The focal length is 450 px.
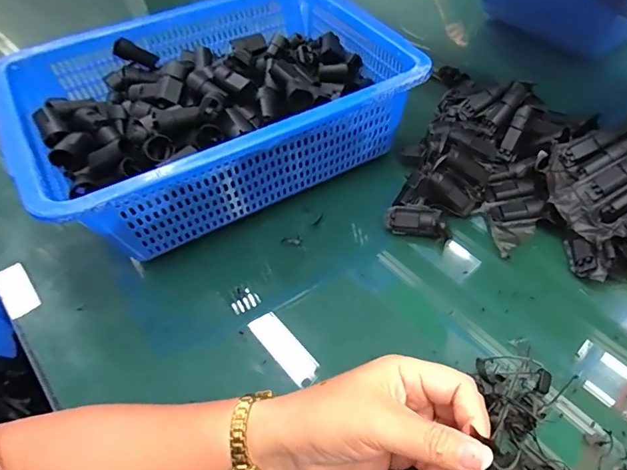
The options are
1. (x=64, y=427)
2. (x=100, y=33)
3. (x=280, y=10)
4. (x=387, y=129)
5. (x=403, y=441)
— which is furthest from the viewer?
(x=280, y=10)

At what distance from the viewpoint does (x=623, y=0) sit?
580 mm

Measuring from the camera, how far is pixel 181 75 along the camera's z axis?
493mm

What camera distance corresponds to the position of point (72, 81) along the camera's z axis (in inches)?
23.58

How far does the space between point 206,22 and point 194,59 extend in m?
0.10

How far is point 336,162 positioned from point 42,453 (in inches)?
14.26

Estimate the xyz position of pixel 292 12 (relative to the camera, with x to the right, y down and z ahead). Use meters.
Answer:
(-0.022, -0.307, 0.661)

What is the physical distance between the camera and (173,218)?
0.46 metres

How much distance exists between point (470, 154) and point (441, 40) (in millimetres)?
933

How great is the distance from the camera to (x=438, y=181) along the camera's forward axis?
0.45 m

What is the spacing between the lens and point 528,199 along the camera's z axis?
46.1 cm

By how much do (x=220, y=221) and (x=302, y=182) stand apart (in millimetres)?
98

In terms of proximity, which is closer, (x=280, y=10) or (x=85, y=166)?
(x=85, y=166)

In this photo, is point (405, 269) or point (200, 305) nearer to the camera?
point (200, 305)

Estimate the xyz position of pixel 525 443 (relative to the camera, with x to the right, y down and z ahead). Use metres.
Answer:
(0.159, 0.157, 0.305)

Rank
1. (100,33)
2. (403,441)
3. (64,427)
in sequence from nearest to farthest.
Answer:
(403,441)
(64,427)
(100,33)

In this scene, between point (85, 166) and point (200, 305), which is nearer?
point (85, 166)

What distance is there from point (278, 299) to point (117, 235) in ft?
0.69

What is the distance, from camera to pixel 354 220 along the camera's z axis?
0.58 metres

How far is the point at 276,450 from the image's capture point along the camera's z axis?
0.26 meters

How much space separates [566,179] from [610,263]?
9.8cm

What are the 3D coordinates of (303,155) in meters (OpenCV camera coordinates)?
(-0.007, -0.082, 0.483)

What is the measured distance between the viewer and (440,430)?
8.77 inches
